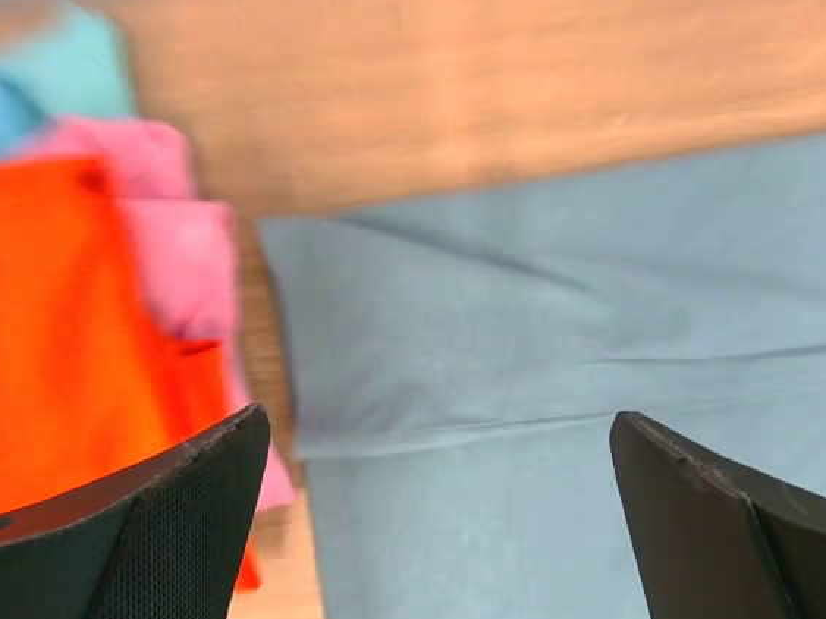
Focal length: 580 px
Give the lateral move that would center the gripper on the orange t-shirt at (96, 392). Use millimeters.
148 mm left
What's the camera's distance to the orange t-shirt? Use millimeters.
240 mm
